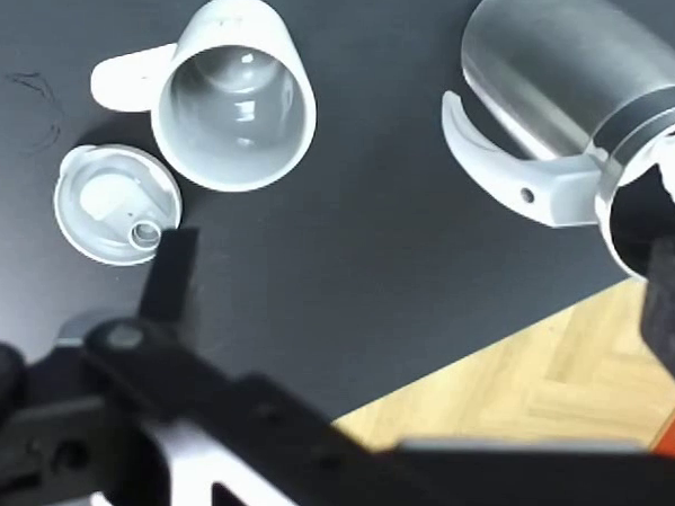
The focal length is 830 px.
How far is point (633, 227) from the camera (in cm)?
34.5
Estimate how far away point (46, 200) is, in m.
0.589
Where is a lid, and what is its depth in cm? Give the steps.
Location: (118, 197)
Endpoints: (56, 191), (180, 219)
Size in the image = √((180 − 56)² + (219 − 191)²) = 127 px
True size ≈ 8.8 cm
Distance from the camera = focal length × true size / size in the image = 830 × 8.8 / 127 = 57.5 cm
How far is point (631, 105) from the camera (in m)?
0.350
